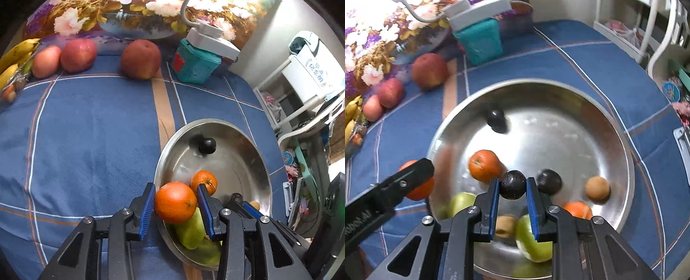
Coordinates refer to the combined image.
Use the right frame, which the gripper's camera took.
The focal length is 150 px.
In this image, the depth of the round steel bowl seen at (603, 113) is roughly 15.1 cm.
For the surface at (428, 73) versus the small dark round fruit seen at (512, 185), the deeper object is the surface at (428, 73).
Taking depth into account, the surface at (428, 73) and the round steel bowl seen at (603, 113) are 29.2 cm apart.
